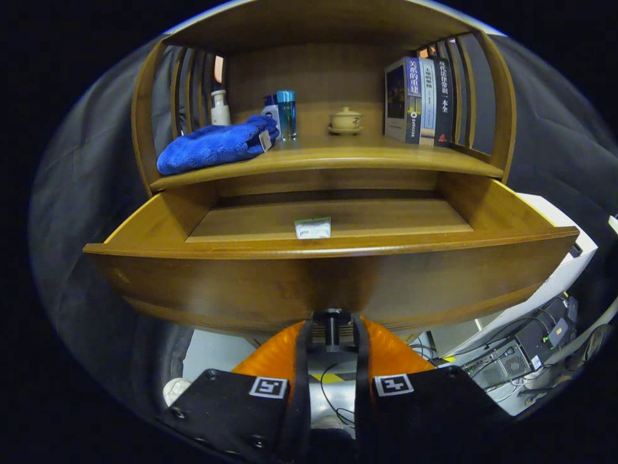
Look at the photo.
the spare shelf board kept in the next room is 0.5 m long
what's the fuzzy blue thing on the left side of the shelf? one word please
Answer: towel
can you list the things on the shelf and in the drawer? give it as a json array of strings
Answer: ["blue towel", "white bottle", "blue bottles", "lidded cup on a saucer", "books", "small white and green packet"]
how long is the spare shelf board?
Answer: 0.5 m
distance camera the point near 219,108
Report lengths in cm.
Answer: 38.8 cm
Compare the depth of the folded blue towel near 215,144 and the surface at 166,215; which is closer to the camera?
Answer: the folded blue towel near 215,144
Camera distance of the saucer near 346,131 in cm?
Answer: 44.0 cm
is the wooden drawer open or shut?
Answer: open
